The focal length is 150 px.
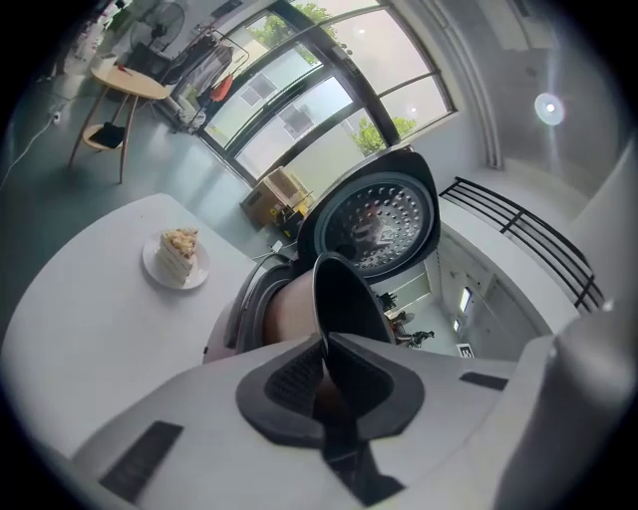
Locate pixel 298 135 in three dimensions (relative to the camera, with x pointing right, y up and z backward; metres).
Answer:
(-0.397, 2.057, -2.094)

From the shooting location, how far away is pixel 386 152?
0.160 metres

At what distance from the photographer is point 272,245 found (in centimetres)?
204.8

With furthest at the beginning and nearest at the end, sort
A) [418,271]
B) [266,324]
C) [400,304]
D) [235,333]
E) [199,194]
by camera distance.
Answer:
[400,304] → [418,271] → [199,194] → [266,324] → [235,333]

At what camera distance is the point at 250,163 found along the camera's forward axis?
2.263m

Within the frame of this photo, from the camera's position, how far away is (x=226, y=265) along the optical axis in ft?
1.188

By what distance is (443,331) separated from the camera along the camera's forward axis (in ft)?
13.606

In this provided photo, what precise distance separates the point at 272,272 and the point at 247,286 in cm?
4.6

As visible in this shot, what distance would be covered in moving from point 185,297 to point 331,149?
2908 millimetres

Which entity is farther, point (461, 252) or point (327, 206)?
point (461, 252)

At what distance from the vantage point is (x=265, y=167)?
2349 mm

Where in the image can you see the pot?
[344, 288]

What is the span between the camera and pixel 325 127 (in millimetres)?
2043

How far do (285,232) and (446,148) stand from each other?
355.8 cm

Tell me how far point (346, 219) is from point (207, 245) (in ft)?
1.162

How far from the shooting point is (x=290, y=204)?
2.383 m

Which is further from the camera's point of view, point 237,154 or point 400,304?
point 400,304

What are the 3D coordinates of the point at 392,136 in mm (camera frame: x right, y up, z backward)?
(1293, 2251, -2183)
